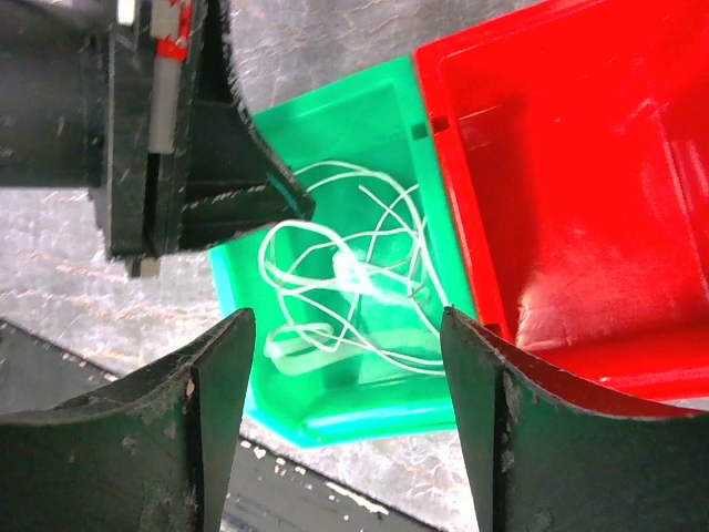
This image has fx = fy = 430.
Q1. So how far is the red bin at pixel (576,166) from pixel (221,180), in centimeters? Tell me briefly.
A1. roughly 18.5 cm

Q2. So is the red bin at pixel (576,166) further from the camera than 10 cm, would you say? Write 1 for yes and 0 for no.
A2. 1

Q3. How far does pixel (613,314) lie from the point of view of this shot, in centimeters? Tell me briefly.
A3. It's roughly 22.9 cm from the lens.

